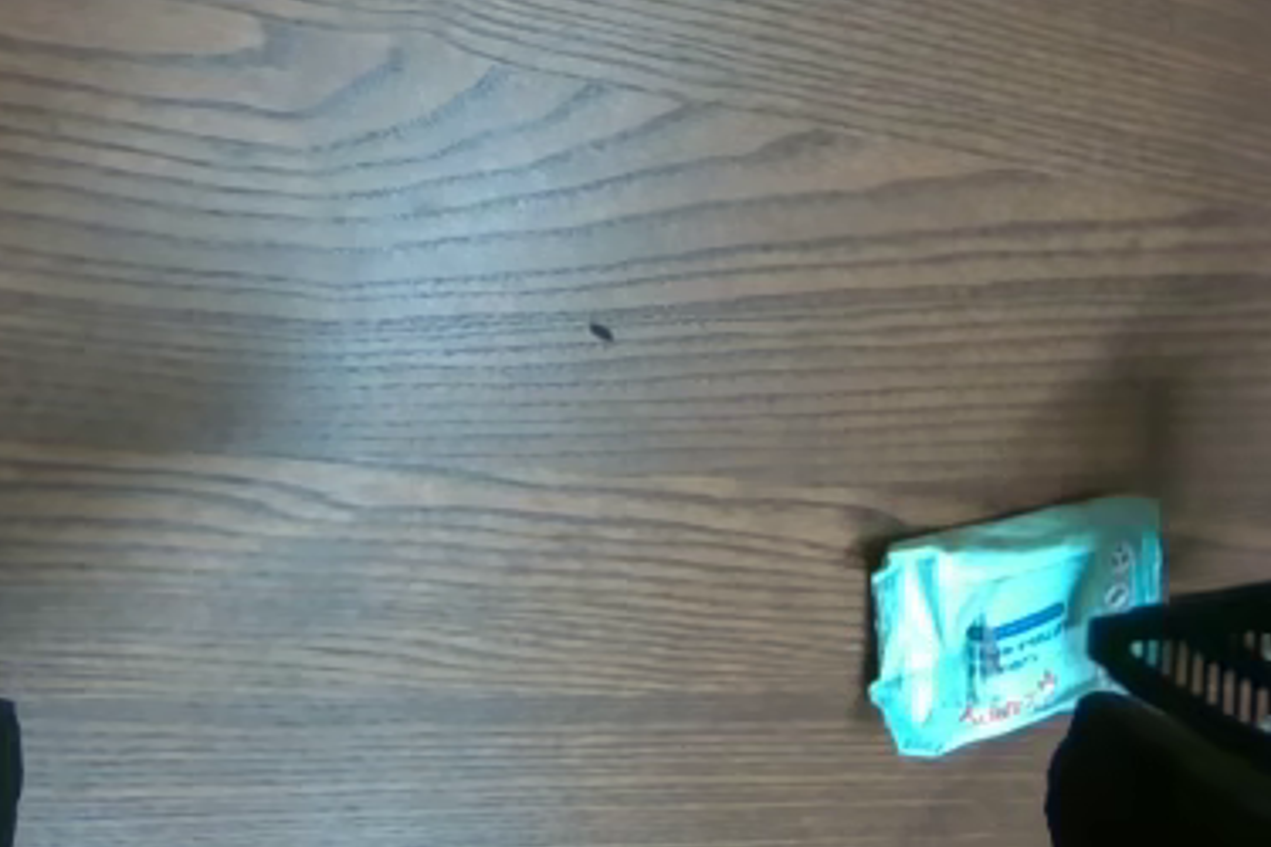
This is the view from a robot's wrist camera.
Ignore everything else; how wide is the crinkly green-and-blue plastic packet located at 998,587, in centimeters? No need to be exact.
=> That'd be about 7 cm.
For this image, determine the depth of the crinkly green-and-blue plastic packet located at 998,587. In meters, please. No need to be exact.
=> I'd estimate 0.39 m.
